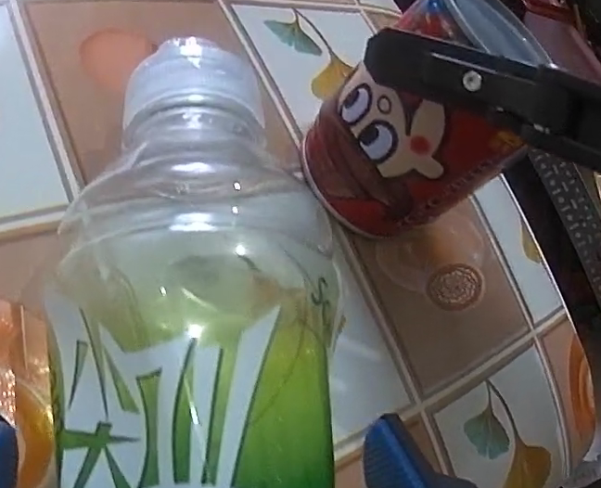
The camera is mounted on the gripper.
<question>Is the spot at (40, 175) more than 10 inches from where the picture was taken?
a: No
b: Yes</question>
<answer>a</answer>
<question>Is the spot at (269, 58) more than 4 inches from where the picture was taken?
a: Yes
b: No</question>
<answer>a</answer>
<question>Compute the depth of the spot at (267, 116) in camera coordinates.
a: 8.7 inches
b: 14.3 inches
c: 5.4 inches</question>
<answer>a</answer>
<question>How do the spot at (384, 388) and the spot at (524, 88) compare, which is closer to the camera?
a: the spot at (384, 388)
b: the spot at (524, 88)</question>
<answer>b</answer>
<question>Tell me the distance between the camera and the spot at (379, 165).
a: 5.1 inches
b: 7.4 inches</question>
<answer>b</answer>
<question>How far does the spot at (367, 151) lie from the point of view of this shot?
a: 12.4 inches
b: 7.4 inches
c: 4.4 inches
d: 20.7 inches</question>
<answer>b</answer>
<question>Straight-line distance, the spot at (367, 151) to the spot at (384, 388)?
a: 5.8 inches
b: 3.2 inches
c: 1.8 inches</question>
<answer>b</answer>
